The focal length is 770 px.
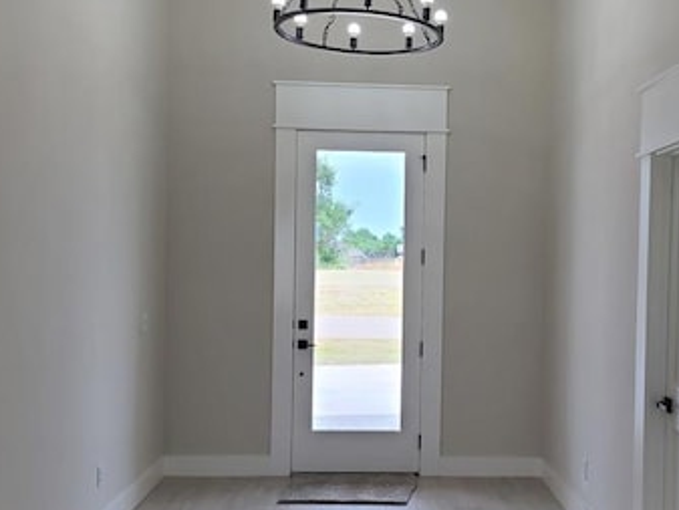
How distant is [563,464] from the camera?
16.1 feet

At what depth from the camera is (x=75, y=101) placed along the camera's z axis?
13.0 feet

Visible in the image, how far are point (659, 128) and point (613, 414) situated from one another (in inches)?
59.1

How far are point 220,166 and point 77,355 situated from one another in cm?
213

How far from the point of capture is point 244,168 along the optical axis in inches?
224

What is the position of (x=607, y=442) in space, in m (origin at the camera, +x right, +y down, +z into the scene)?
(1.41, 0.99, 3.94)

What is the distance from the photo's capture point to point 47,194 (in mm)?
3585

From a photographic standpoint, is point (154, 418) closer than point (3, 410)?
No

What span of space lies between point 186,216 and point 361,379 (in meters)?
1.73

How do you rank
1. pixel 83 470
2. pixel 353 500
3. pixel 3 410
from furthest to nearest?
1. pixel 353 500
2. pixel 83 470
3. pixel 3 410

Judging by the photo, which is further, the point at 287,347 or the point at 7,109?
the point at 287,347

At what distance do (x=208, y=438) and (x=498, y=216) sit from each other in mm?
2655

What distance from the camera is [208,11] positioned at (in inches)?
224

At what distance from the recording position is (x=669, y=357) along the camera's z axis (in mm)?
3329

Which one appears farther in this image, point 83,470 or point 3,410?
point 83,470

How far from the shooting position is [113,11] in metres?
4.56

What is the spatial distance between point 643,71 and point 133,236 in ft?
10.2

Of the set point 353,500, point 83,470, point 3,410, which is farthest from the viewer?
point 353,500

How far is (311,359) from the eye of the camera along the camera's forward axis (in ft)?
18.4

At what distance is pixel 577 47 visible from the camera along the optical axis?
4841 mm

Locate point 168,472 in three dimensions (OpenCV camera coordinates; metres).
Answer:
(-1.22, 1.57, 5.63)

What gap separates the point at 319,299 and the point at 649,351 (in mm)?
2742

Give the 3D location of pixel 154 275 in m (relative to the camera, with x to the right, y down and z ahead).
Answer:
(-1.24, 0.14, 5.35)
